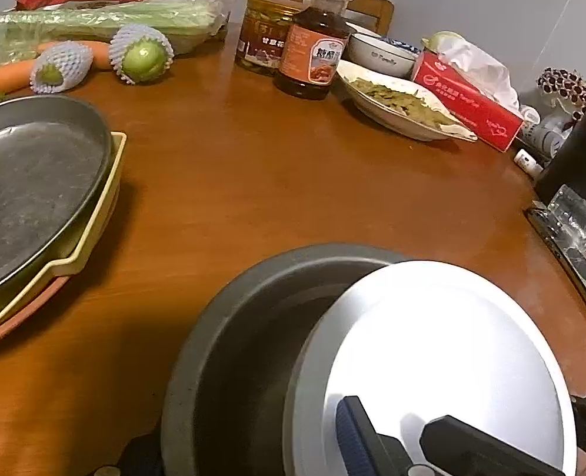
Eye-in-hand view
The surface at (459, 216) is how far from the surface at (500, 155)? Tell me briefly.

Roughly 28.9 centimeters in a straight line.

Depth comparison between the surface at (204, 340) and the surface at (459, 216): which is farther? Tell me briefly.

The surface at (459, 216), it's more distant.

What distance is the surface at (492, 66) from the camera at? Tell me briefly.

Close to 43.9 centimeters.

Estimate the distance between the camera and the surface at (500, 155). Tell me briefly.

Roughly 49.1 centimeters from the viewpoint.

Is the surface at (23, 132) farther from the camera than the surface at (474, 156), or is it the other way around? Tell me briefly.

The surface at (474, 156) is further.

Give me the depth of the surface at (333, 392). Tell me briefly.

Roughly 8.8 centimeters.

Q: distance between the surface at (492, 66) and the surface at (23, 132)? Tell me briefly.

56.5 centimeters

Find the distance between the surface at (204, 340) and the surface at (333, 392). Tell me briefly.

The distance is about 4.0 centimeters.

